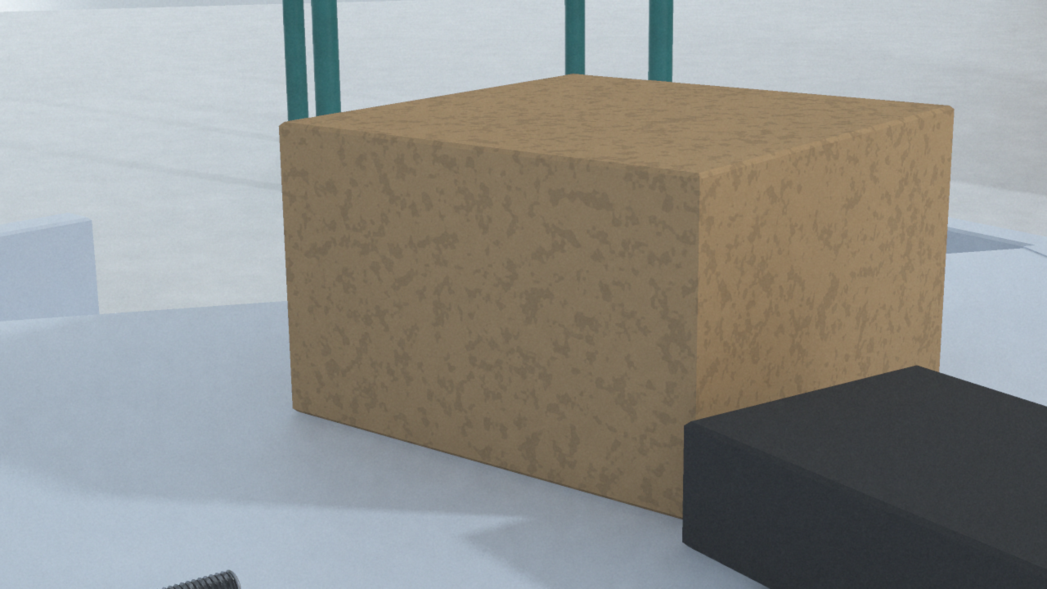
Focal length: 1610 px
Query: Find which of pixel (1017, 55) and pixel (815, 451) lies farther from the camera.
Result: pixel (1017, 55)
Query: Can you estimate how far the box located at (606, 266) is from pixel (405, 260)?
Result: 49mm
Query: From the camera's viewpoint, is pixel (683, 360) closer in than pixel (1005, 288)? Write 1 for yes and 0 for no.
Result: 1
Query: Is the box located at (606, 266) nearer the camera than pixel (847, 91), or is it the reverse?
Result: the box located at (606, 266)
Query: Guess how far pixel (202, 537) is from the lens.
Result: 279mm
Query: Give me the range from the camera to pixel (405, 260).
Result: 313mm
